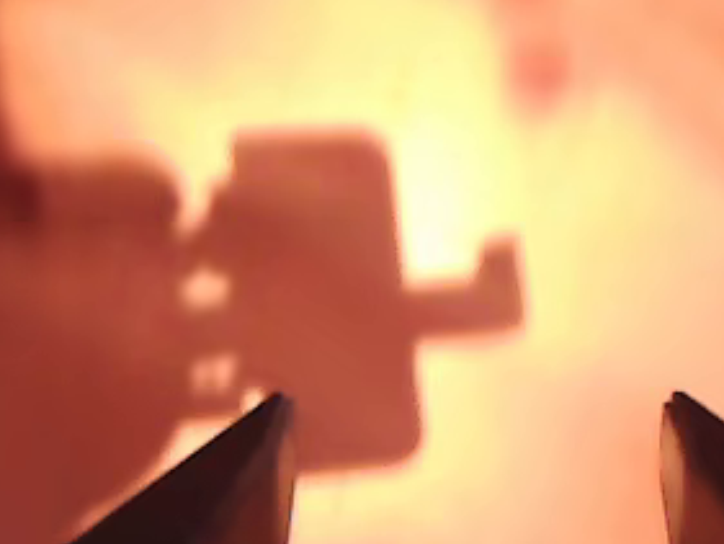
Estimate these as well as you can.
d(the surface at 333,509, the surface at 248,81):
86 millimeters
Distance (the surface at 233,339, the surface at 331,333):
19 millimeters
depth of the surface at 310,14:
225 millimeters
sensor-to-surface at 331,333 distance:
233 millimeters
